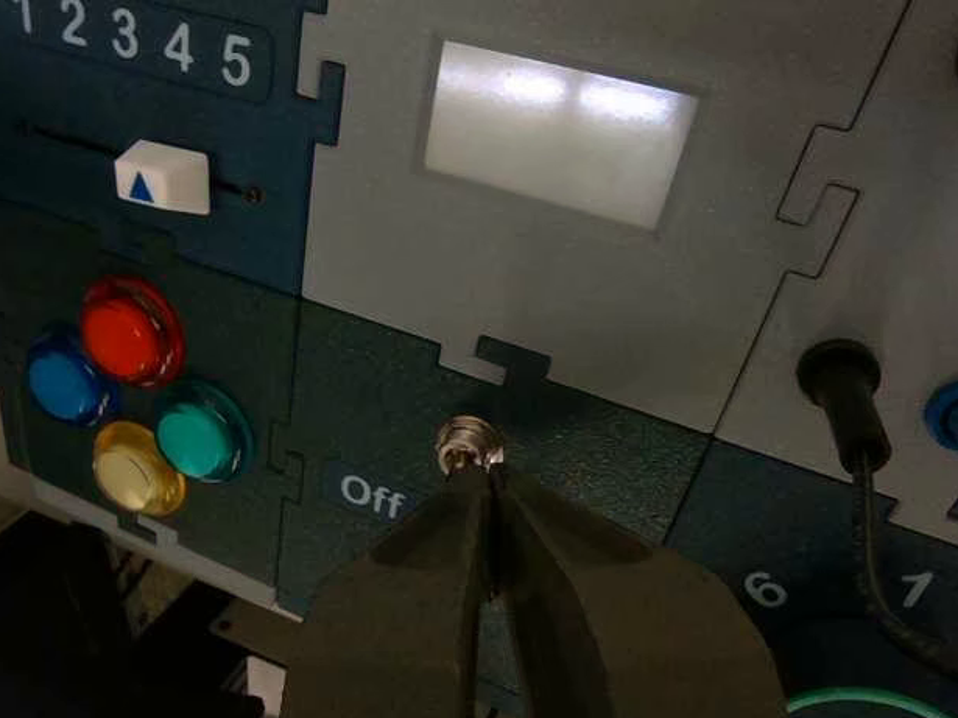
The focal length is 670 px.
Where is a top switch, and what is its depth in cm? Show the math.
Location: (471, 444)
Edge pixels: (434, 449), (498, 436)
Apparent size = sqrt((498 - 434)**2 + (449 - 436)**2) = 65 px
True size ~ 1.6 cm
Distance = focal length * true size / apparent size = 670 * 1.6 / 65 = 16.5 cm
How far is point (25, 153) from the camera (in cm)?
17.8
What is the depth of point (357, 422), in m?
0.17
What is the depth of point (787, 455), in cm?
13.8
